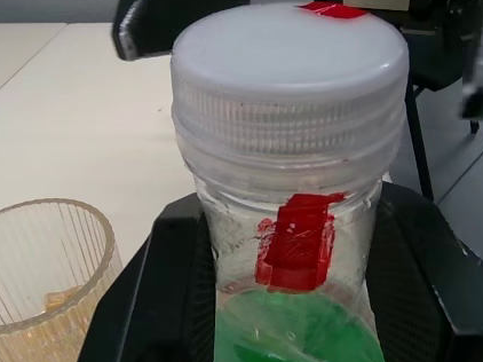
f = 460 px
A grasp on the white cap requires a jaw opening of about 3.3 cm.
